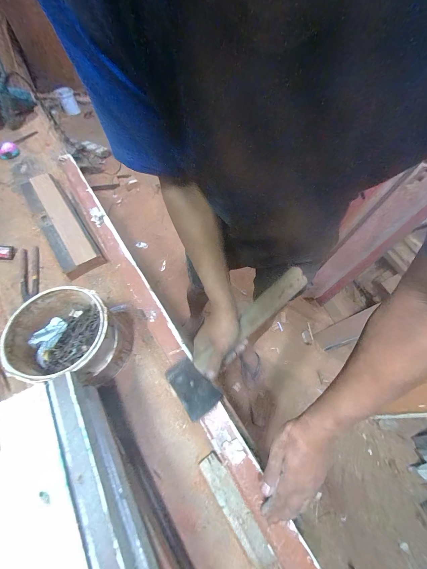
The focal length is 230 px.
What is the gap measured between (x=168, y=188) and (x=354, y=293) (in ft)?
4.415

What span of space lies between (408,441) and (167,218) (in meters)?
1.822

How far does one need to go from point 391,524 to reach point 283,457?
3.549 ft

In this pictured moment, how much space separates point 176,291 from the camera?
1409 millimetres

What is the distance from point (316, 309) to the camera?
1.341m

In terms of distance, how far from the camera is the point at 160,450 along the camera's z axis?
0.503 m

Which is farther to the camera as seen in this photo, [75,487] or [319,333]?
[319,333]

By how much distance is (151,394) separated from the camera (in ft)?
1.817

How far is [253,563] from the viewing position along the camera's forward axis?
0.419 m

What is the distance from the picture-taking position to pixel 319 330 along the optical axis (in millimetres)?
1273

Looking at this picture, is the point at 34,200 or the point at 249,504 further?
the point at 34,200

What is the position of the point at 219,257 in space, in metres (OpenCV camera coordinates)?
(0.010, -0.049, 0.405)

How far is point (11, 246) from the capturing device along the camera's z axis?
72.6 cm

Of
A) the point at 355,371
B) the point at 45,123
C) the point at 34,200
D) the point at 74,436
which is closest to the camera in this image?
the point at 355,371

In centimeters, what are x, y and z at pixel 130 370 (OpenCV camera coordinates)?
(-21.1, 21.6, 57.4)

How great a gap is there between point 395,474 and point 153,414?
1164mm

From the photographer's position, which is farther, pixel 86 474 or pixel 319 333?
pixel 319 333

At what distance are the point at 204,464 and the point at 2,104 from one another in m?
1.520

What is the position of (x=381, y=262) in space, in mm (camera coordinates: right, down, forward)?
(832, -107, 1126)

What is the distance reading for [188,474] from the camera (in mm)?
486

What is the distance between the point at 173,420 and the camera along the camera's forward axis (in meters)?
0.529

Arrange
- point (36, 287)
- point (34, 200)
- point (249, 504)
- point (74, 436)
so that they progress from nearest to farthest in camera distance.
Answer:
1. point (74, 436)
2. point (249, 504)
3. point (36, 287)
4. point (34, 200)

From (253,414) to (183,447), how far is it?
0.668 metres
